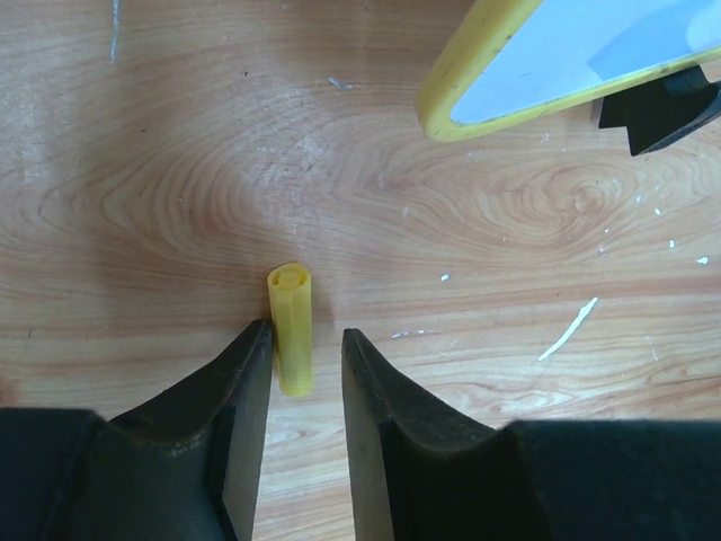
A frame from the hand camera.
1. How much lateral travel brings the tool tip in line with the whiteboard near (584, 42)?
0.049 meters right, roughly.
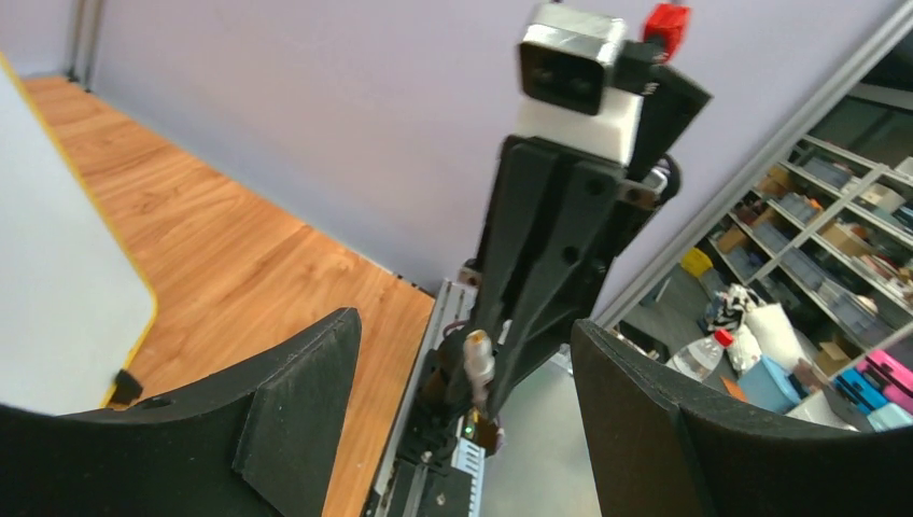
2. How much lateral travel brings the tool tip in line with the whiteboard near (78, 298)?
0.322 meters left, roughly.
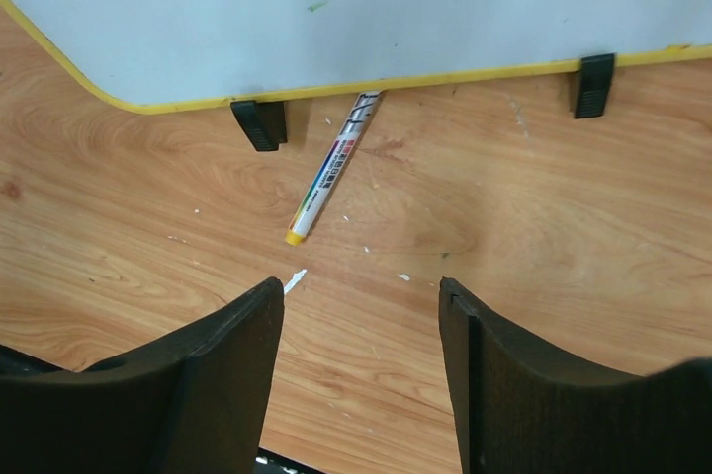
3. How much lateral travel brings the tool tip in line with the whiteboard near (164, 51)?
0.091 meters left, roughly.
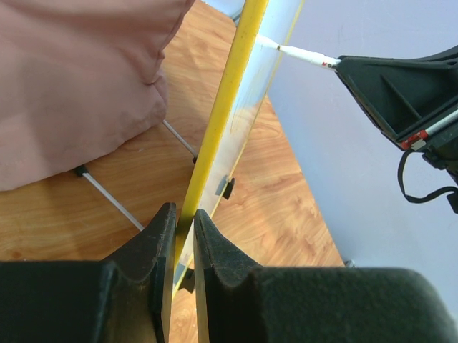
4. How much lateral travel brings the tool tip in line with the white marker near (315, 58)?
0.108 meters right, roughly.
